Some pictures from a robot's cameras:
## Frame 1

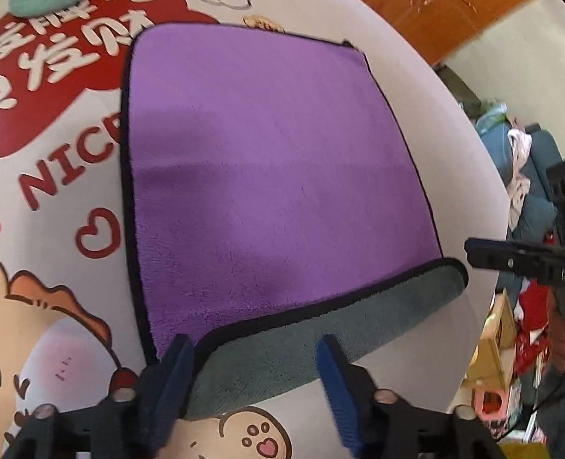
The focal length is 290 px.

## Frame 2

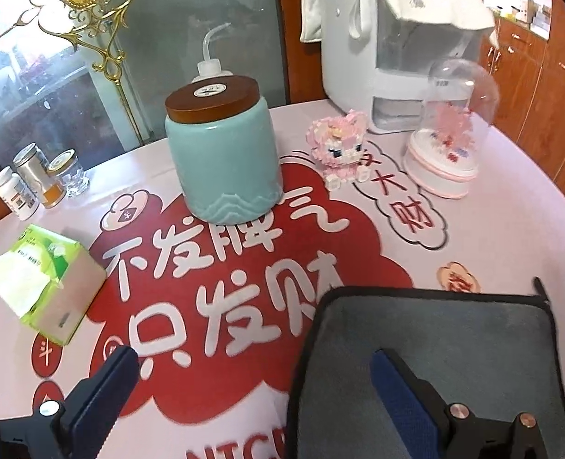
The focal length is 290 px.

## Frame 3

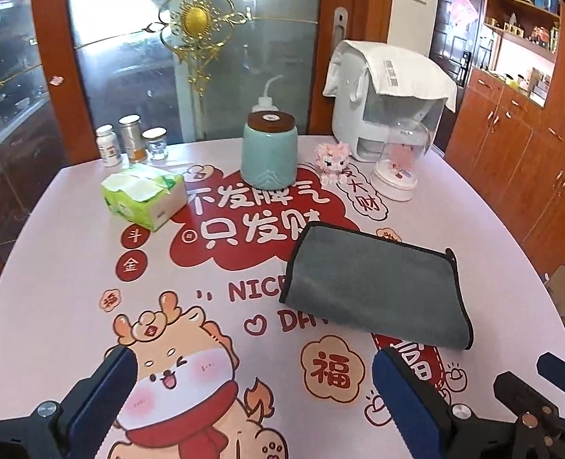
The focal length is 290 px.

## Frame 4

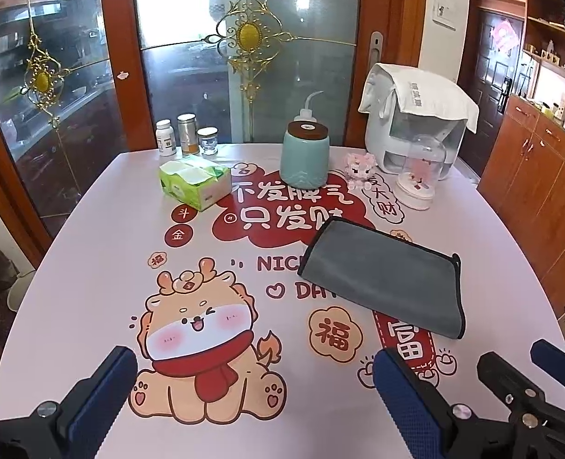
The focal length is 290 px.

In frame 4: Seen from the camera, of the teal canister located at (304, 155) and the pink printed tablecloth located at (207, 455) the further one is the teal canister.
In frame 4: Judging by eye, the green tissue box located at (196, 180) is 54.4 cm from the camera.
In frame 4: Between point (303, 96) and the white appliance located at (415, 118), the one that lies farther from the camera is point (303, 96).
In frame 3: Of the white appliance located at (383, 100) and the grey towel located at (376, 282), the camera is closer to the grey towel.
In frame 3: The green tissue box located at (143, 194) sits 42.6 cm from the camera.
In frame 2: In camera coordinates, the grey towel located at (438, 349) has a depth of 20.1 cm.
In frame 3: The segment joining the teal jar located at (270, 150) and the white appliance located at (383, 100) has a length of 31.3 cm.
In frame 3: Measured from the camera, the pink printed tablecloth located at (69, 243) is 42.2 cm away.
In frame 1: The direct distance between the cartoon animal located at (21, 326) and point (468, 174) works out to 56.2 cm.
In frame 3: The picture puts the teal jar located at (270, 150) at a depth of 49.9 cm.
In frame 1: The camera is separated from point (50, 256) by 12.4 cm.
